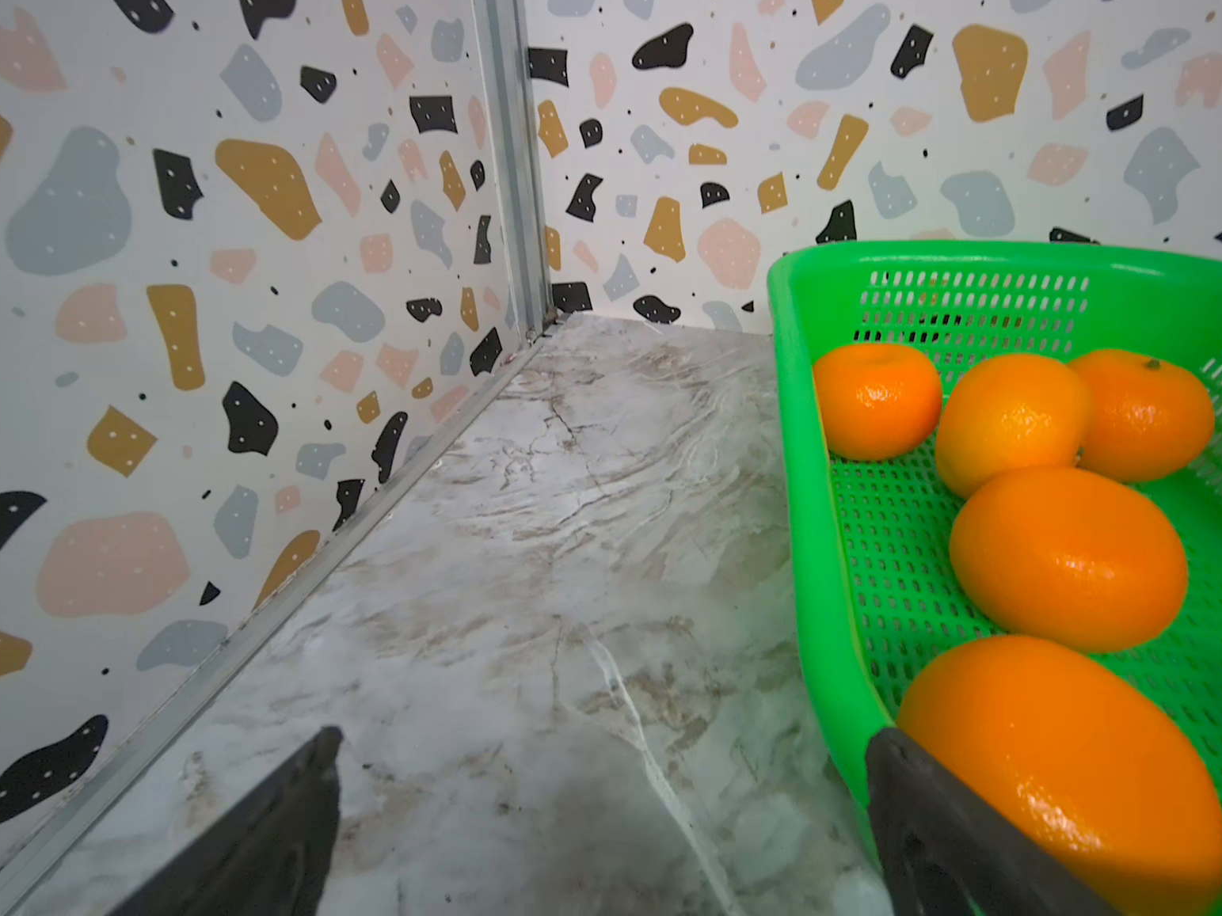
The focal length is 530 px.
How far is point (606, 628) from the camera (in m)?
0.253
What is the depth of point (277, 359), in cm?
32.9
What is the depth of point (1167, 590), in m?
0.189
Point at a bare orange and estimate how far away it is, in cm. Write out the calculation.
Location: (875, 383)
Edge pixels: (871, 344), (888, 457)
Span in pixels = √((888 - 871)² + (457 - 344)²) = 114 px
Physical span ≈ 6.2 cm
Depth = focal length · physical span / span in pixels = 530 · 6.2 / 114 = 28.8 cm
